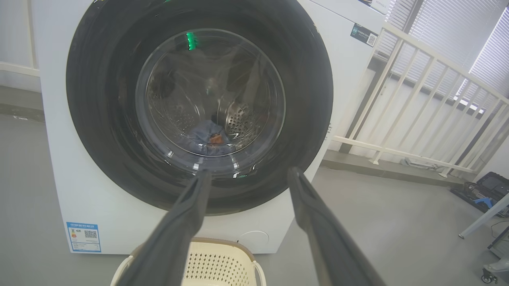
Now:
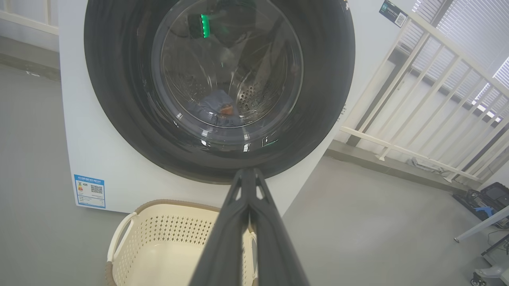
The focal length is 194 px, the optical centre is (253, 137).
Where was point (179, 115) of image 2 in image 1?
[169, 153]
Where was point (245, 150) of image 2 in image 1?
[234, 179]
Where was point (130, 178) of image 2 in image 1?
[123, 220]
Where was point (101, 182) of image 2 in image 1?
[95, 226]
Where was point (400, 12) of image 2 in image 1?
[370, 32]
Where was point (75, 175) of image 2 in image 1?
[68, 223]
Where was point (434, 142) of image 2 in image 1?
[423, 141]
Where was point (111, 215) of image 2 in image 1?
[107, 258]
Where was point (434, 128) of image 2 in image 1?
[421, 127]
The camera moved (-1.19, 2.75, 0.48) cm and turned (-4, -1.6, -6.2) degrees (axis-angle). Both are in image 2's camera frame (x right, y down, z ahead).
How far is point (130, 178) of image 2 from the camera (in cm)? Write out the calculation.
Match in image 1: (123, 220)
Lens distortion: small
With the camera's turn undone = (123, 220) rotated by (4, 1.6, 6.2) degrees = (127, 190)
Parallax in y = 190 − 178 = 12 px
Pixels from centre = 190 − 137 = 53 px
Depth = (focal length × move down − pixels from centre × move ahead) / parallax = (194 × 2.75 − 53 × 0.48) / 12 = (533.5 − 25.44) / 12 = 508.06 / 12 = 42.3 cm
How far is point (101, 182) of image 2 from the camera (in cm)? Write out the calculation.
Match in image 1: (95, 226)
Lens distortion: too large to triangulate
Estimated depth ≈ 42.7 cm
